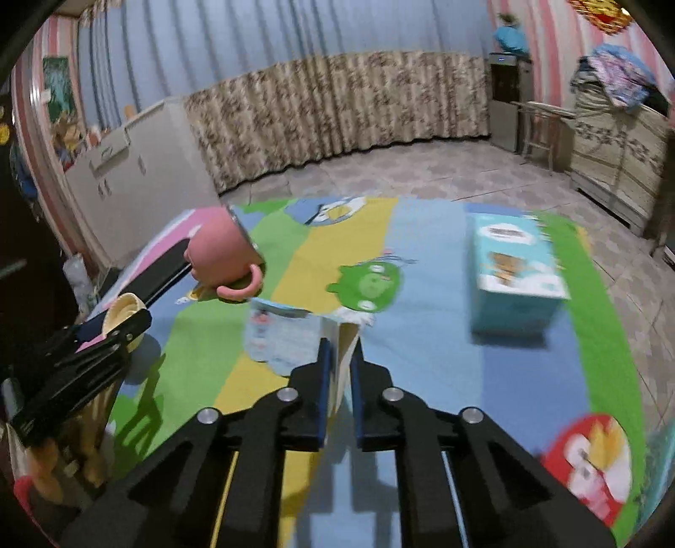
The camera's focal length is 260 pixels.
Prompt: How much deeper does the surface at x=458, y=172 sit in the image than the surface at x=433, y=369? Measure in metres.
Response: 1.42

Prompt: In terms of distance from the camera, does the surface at x=295, y=89 exceed the surface at x=237, y=291? Return a boolean.
Response: True

Prompt: Distance of the surface at x=215, y=203 from the lens? Measure in metres.
Response: 1.63

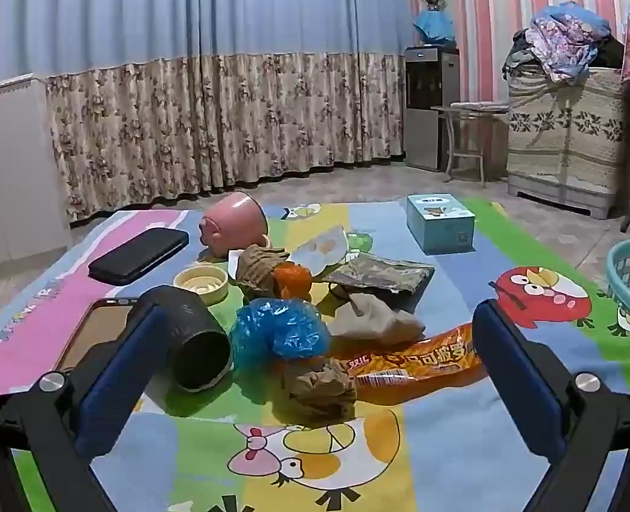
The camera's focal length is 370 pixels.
Prompt: In terms of distance from the camera, does the surface at x=327, y=98 exceed the surface at x=252, y=210? Return a boolean.
Response: True

Prompt: Distance of the surface at x=536, y=211 from the lens? Measure in metres.
Response: 1.88

